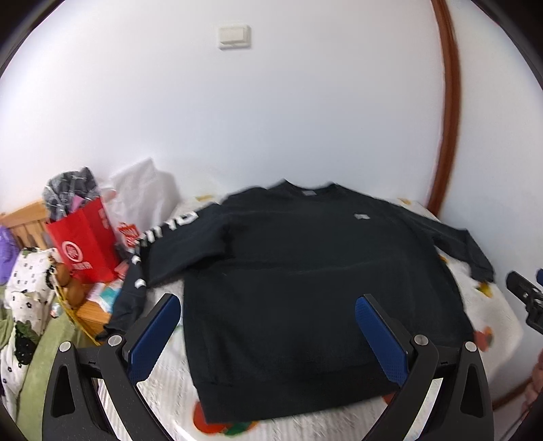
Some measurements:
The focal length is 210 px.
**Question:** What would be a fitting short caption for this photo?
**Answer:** Black top spread on floral fabric

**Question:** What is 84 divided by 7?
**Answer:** 12

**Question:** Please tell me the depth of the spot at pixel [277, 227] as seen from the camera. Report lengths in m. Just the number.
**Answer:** 0.476

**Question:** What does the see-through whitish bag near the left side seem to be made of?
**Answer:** It seems to be made of thin plastic.

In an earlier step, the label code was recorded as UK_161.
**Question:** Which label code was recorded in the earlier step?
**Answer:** The recorded label code was UK_161.

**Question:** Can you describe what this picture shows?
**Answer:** A black long-sleeved garment lies spread out on a white floral cloth, with bags to the left and two dark gripper fingers in the foreground.

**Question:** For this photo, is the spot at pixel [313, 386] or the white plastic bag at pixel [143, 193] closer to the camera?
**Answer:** spot at pixel [313, 386]

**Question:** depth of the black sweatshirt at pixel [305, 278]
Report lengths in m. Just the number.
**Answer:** 0.341

